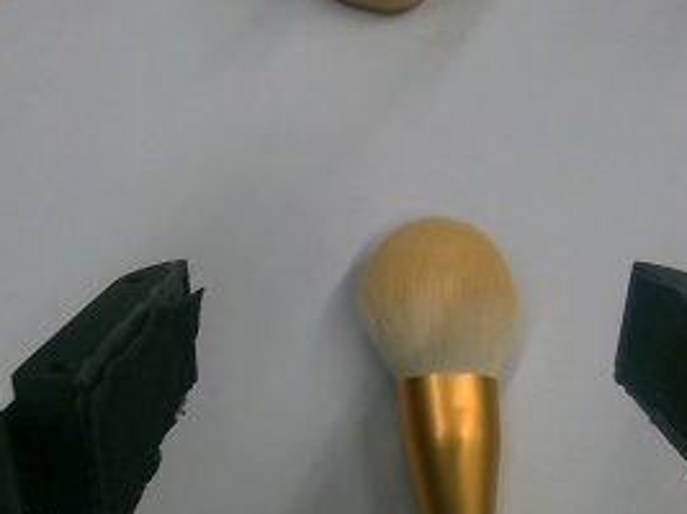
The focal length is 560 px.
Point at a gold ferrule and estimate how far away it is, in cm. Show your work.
Position in the image: (446, 402)
Edges: (410, 465), (497, 465)
Size in the image = 497 - 410 = 87 px
Real size ~ 2.4 cm
Depth = focal length * real size / size in the image = 560 * 2.4 / 87 = 15.4 cm
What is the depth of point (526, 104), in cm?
23.1
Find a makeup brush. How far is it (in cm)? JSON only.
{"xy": [438, 294], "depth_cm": 15.7}
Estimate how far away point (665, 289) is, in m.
0.08
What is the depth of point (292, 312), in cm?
19.0
